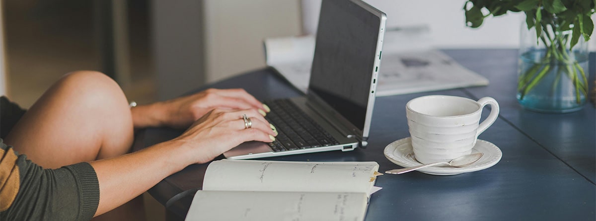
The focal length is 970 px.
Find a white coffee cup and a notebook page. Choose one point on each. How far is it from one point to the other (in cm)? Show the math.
White coffee cup: at (446, 125), depth ≈ 118.1 cm
Notebook page: at (289, 176), depth ≈ 115.3 cm
Offset in the image plane ≈ 20.1 cm
Depth offset = 118.1 − 115.3 = 2.8 cm
Distance = √(offset in the image plane² + depth offset²) = √(20.1² + 2.8²) = 20.3 cm
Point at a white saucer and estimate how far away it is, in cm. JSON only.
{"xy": [408, 158], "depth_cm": 124.5}
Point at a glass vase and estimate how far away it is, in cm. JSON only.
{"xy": [551, 70], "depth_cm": 144.1}
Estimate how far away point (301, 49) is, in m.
1.842
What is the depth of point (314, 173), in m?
1.153
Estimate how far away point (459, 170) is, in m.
1.188
